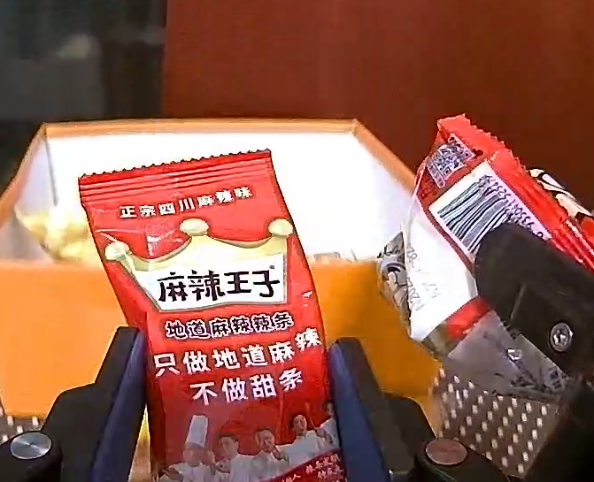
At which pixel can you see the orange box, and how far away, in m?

(54, 325), 0.238 m

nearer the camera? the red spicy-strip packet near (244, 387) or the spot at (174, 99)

red spicy-strip packet near (244, 387)

